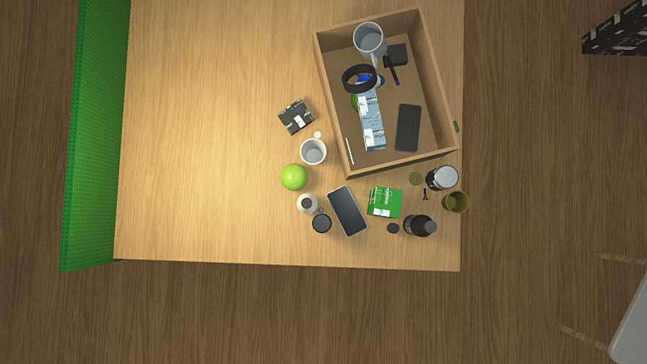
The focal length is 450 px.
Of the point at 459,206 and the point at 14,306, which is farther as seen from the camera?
the point at 14,306

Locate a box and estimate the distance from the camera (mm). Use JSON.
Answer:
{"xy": [295, 117], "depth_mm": 1333}

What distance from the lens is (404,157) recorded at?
1.35 meters

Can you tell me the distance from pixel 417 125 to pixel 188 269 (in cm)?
138.4

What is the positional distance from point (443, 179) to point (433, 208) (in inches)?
5.67

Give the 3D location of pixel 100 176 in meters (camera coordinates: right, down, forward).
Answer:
(-0.611, -0.015, 1.244)

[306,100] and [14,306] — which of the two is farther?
[14,306]

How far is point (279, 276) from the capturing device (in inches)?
86.04

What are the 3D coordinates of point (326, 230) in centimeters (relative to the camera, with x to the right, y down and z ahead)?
(0.9, 13.0, 120.8)

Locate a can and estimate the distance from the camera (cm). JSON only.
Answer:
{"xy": [442, 178], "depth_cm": 122.6}

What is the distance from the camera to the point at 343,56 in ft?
4.50

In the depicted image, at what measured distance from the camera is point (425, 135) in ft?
4.44

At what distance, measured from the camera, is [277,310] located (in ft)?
7.13

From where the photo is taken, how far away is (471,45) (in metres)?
2.26

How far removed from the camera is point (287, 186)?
4.238ft

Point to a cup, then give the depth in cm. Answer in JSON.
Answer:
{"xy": [313, 151], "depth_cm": 135.3}

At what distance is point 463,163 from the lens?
2222 mm

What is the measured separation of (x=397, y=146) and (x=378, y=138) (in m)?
0.20

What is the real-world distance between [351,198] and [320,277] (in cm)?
94.8

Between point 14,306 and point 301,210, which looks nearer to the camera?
point 301,210
